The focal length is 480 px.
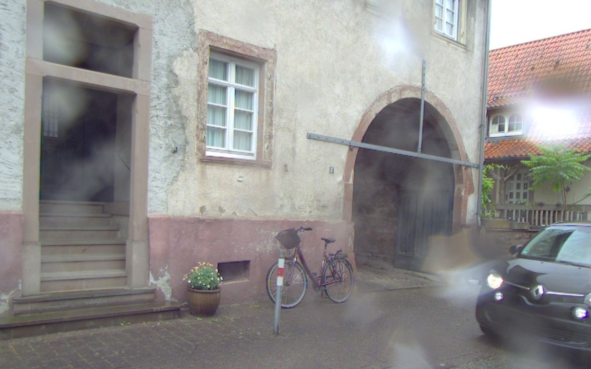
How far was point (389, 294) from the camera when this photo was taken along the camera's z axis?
8.58 metres

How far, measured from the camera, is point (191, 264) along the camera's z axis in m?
6.26

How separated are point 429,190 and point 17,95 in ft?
30.0

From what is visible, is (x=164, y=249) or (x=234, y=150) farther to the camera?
(x=234, y=150)

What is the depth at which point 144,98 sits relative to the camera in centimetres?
605

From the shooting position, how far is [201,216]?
6532 millimetres

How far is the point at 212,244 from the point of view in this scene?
261 inches

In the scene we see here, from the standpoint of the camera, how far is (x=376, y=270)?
448 inches

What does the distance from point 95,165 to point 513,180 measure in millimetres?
18483

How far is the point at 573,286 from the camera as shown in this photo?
555 cm

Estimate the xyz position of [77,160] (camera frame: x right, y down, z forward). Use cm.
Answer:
(-338, -36, 724)

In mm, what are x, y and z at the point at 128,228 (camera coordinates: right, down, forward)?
(-2140, 540, 5969)

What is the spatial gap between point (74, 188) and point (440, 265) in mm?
8183

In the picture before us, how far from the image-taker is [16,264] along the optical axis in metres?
4.98

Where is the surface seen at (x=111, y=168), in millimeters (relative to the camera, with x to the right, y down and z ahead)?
(-2987, -252, 7580)

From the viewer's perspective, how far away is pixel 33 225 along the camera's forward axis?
6075 millimetres

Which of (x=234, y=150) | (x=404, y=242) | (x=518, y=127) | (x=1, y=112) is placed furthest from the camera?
(x=518, y=127)

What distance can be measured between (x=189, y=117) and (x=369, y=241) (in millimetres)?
7803

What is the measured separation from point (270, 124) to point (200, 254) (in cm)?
224

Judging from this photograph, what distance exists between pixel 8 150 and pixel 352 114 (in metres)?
5.62

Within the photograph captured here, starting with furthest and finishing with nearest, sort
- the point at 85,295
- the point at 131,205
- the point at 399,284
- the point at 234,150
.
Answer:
the point at 399,284 → the point at 234,150 → the point at 131,205 → the point at 85,295

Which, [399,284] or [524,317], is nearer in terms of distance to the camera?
[524,317]

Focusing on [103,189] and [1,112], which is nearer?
[1,112]
